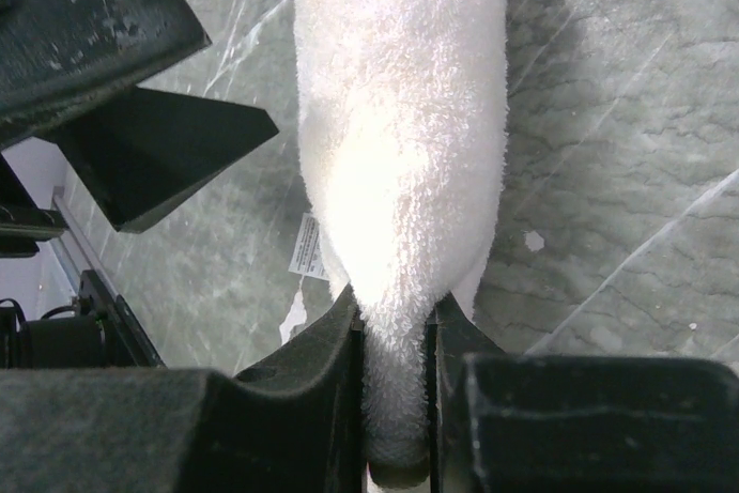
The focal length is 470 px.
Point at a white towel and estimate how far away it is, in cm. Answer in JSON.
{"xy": [401, 64], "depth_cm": 12.2}
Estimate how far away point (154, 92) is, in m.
0.19
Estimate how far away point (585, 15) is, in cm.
15.4
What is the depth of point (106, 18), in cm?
10.1
